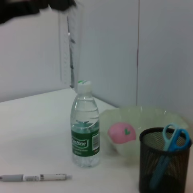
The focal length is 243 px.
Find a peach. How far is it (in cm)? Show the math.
Pixel: (121, 133)
Opposite edges: (109, 136), (134, 129)
Apparent span = sqrt((134 - 109)**2 + (136 - 129)**2) = 26 px
True span ~ 6.2 cm
Depth = focal length * true span / apparent span = 243 * 6.2 / 26 = 57.9 cm
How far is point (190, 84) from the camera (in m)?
0.566
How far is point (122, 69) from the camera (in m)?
0.765
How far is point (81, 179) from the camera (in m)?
0.478
